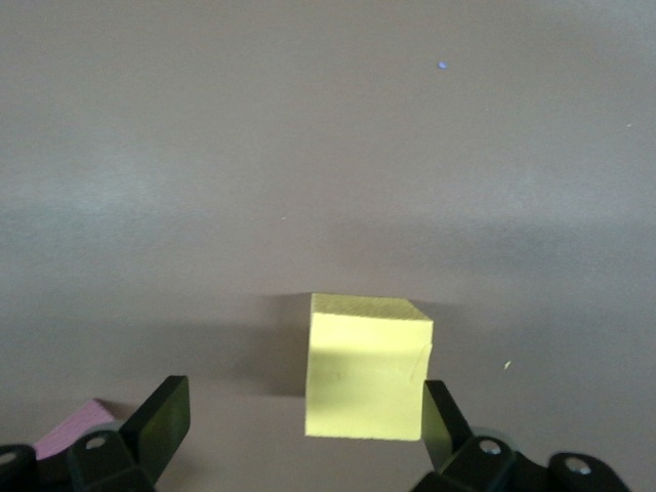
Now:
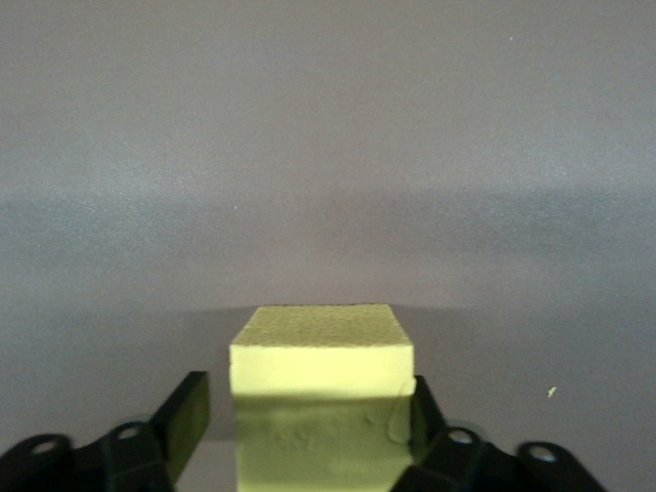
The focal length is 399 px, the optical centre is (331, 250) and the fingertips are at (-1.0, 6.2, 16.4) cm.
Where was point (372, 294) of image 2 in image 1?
[381, 286]
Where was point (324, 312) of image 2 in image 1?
[362, 299]
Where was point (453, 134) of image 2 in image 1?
[444, 174]
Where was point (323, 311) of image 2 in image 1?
[361, 299]
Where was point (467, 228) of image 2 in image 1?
[451, 242]
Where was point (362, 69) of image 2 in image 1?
[380, 121]
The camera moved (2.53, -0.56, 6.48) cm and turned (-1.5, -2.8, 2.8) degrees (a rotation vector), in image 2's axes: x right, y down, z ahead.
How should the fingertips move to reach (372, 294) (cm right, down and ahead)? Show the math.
Same point in image 1: (381, 286)
Lens distortion: small
With the camera's turn undone = (381, 286) rotated by (1.5, 2.8, -2.8) degrees = (402, 273)
Disparity in x = 402 - 372 = 30 px
Pixels from centre = 402 - 331 = 71 px
Depth = (focal length × move right - pixels from centre × move ahead) / disparity = (399 × 2.53 - 71 × 6.48) / 30 = (1009.47 - 460.08) / 30 = 549.39 / 30 = 18.3 cm
Right of the camera = (x - centre x) × depth / focal length = (372 - 331) × 18.3 / 399 = 1.9 cm
Down from the camera = (y - centre y) × depth / focal length = (294 - 250) × 18.3 / 399 = 2.0 cm
Offset = (right, down, depth) - fingertips = (1.9, 2.0, 18.3) - (-1.0, 6.2, 16.4) = (2.9, -4.2, 1.9) cm
Between the fingers? no
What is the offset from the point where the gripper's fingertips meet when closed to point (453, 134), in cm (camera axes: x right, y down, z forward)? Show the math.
Same point in image 1: (444, 174)
Lens distortion: small
With the camera's turn undone = (444, 174) rotated by (1.5, 2.8, -2.8) degrees = (462, 156)
Disparity in y = 156 - 134 = 22 px
Pixels from centre = 156 - 250 = -94 px
Depth = (focal length × move down - pixels from centre × move ahead) / disparity = (399 × (-0.56) - (-94) × 6.48) / 22 = (-223.44 - (-609.12)) / 22 = 385.68 / 22 = 17.5 cm
Right of the camera = (x - centre x) × depth / focal length = (453 - 331) × 17.5 / 399 = 5.4 cm
Down from the camera = (y - centre y) × depth / focal length = (134 - 250) × 17.5 / 399 = -5.1 cm
Offset = (right, down, depth) - fingertips = (5.4, -5.1, 17.5) - (-1.0, 6.2, 16.4) = (6.4, -11.3, 1.1) cm
Between the fingers? no
